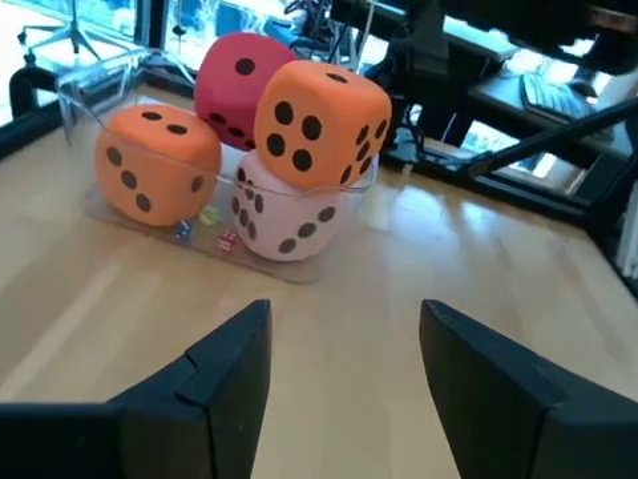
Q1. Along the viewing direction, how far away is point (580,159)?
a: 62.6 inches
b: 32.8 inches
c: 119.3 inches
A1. b

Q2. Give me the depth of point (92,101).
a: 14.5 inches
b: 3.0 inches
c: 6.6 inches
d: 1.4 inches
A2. a

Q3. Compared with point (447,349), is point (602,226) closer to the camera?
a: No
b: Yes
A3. a

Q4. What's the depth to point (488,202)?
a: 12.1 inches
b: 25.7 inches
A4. b

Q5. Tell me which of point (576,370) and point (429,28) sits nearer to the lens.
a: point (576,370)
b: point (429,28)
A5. a

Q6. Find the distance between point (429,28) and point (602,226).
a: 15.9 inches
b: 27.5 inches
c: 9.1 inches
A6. a

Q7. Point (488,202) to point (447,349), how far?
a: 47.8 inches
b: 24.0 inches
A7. b

